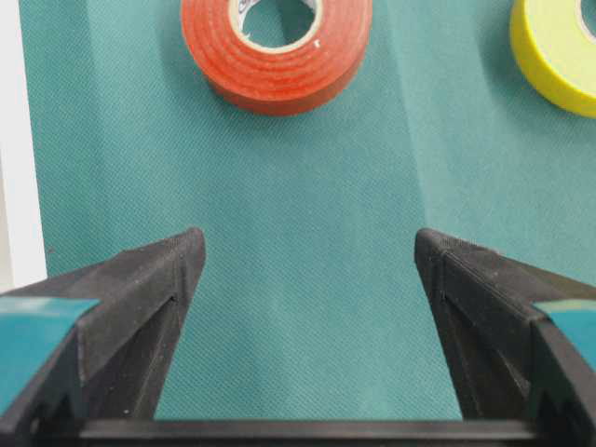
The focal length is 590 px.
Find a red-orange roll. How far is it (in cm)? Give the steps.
Position in the image: (279, 57)
Edges: (193, 57), (363, 57)
Size in the image = 363 - 193 = 170 px
Real size: about 6.6 cm
Distance from the camera = focal length * real size / size in the image = 590 * 6.6 / 170 = 22.9 cm
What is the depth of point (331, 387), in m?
0.224
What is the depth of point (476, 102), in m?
0.240
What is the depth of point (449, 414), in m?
0.221
